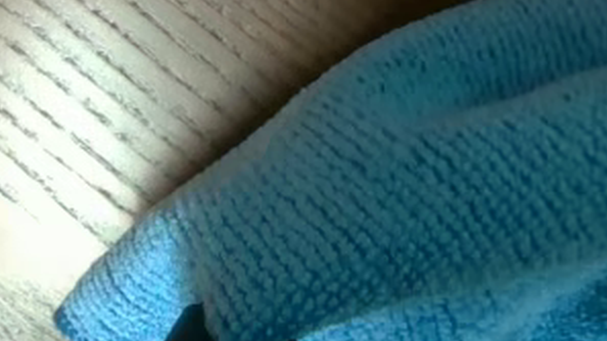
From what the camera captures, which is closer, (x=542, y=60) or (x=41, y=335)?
(x=542, y=60)

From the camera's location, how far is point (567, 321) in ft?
0.483

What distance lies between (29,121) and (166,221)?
5.8 cm

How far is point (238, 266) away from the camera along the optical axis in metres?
0.087

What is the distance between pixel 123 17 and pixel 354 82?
5.4 centimetres

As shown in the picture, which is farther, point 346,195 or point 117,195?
point 117,195

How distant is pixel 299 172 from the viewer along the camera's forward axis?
0.317 ft

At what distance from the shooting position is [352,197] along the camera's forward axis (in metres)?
0.095

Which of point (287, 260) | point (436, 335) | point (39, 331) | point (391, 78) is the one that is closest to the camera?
point (287, 260)

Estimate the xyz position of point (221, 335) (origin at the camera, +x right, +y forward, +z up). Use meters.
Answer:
(-0.010, 0.083, -0.020)

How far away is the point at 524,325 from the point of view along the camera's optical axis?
0.146 meters

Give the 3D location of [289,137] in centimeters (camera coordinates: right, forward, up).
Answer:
(-0.2, 10.3, 0.5)

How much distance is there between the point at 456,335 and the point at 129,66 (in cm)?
8.7

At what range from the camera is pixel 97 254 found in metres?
0.155

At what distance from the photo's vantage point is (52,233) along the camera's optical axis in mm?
153

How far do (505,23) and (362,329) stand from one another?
6.6cm

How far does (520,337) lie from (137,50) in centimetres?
10.0

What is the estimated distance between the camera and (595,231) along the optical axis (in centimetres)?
10.4

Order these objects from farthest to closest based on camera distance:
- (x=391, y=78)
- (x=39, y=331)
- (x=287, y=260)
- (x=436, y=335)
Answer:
(x=39, y=331) → (x=436, y=335) → (x=391, y=78) → (x=287, y=260)

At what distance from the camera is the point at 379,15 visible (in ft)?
0.440

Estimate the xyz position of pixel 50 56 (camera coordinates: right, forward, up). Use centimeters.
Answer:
(-5.5, 13.6, 2.5)

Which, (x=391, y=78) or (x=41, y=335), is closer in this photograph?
(x=391, y=78)
